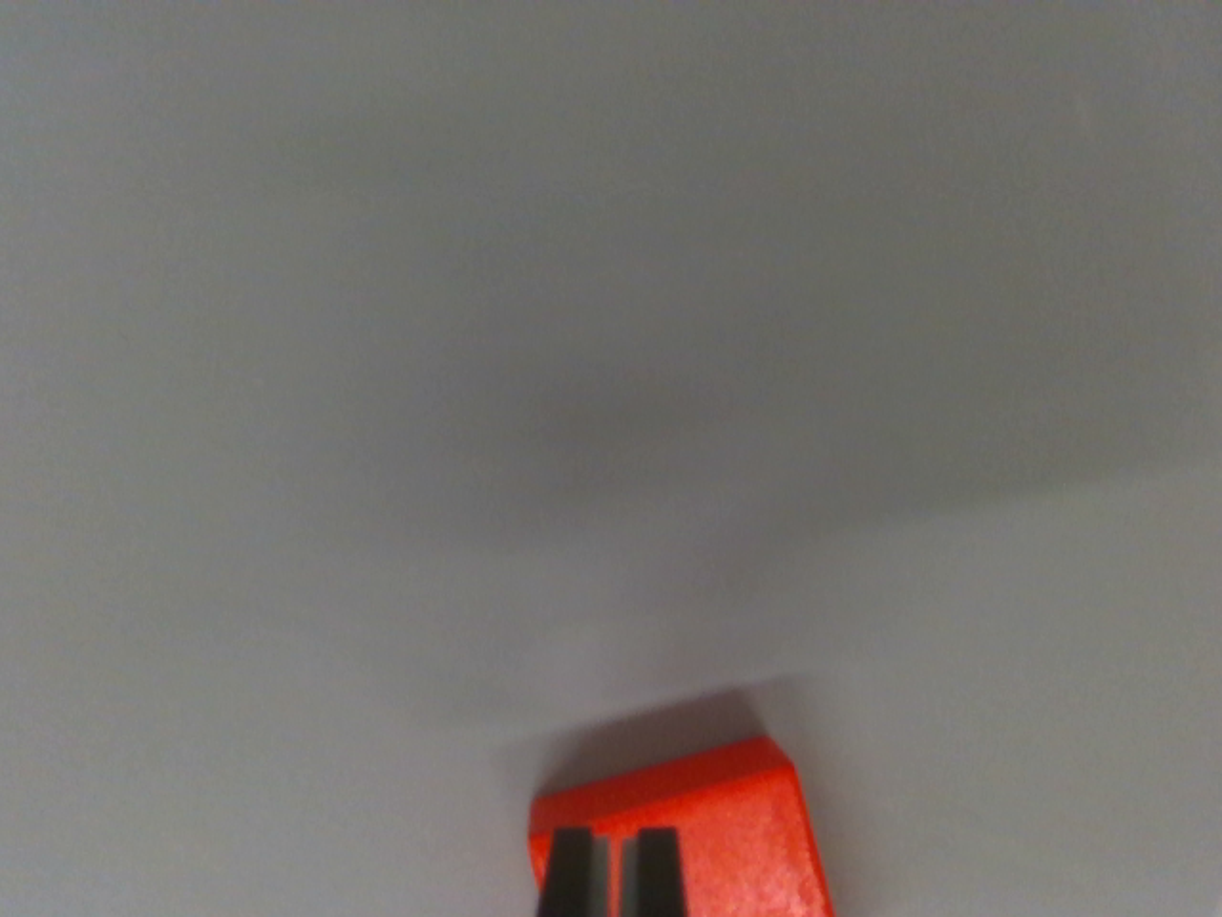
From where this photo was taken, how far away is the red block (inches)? approximately 7.4 in
